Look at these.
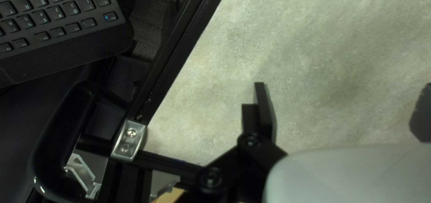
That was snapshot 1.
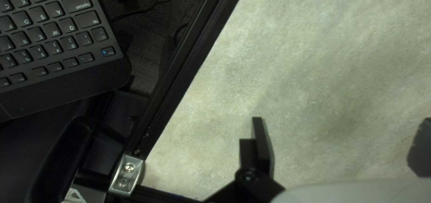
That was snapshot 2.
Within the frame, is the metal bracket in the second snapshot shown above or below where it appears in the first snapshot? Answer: Below.
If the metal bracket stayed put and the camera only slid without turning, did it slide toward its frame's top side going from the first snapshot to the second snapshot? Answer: Yes.
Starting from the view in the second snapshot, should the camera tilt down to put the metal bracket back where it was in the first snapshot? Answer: Yes.
